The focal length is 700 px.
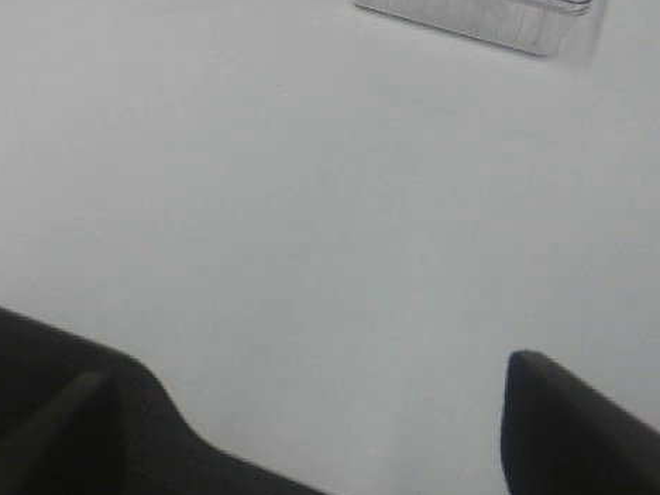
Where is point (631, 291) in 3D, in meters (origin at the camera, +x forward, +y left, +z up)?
(0.346, -0.143, -0.021)

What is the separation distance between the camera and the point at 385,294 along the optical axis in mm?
344

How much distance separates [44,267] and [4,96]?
10.7 cm

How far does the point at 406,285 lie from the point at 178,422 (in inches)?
4.92

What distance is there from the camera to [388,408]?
32.4cm

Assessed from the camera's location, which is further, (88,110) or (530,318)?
(88,110)

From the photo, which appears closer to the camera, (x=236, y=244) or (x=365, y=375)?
(x=365, y=375)

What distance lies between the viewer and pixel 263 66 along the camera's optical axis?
393 mm

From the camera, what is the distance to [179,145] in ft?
1.23

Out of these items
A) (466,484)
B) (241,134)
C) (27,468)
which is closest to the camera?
(27,468)

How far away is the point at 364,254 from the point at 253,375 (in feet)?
0.26

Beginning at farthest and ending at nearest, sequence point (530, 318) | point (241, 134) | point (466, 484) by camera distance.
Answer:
point (241, 134)
point (530, 318)
point (466, 484)

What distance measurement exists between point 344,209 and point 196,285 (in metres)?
0.08

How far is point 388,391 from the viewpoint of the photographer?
1.073 ft

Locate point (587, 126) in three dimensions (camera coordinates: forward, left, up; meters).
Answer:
(0.380, -0.136, 0.064)

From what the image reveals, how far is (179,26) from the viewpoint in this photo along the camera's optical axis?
40.3cm

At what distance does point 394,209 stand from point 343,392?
97 mm

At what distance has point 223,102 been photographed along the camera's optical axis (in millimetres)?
384

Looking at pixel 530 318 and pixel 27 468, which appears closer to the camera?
pixel 27 468

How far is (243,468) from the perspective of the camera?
1.026 feet

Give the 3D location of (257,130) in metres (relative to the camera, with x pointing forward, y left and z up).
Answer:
(0.378, 0.039, 0.063)

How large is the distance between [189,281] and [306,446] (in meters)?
0.10

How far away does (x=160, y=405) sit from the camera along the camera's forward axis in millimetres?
323
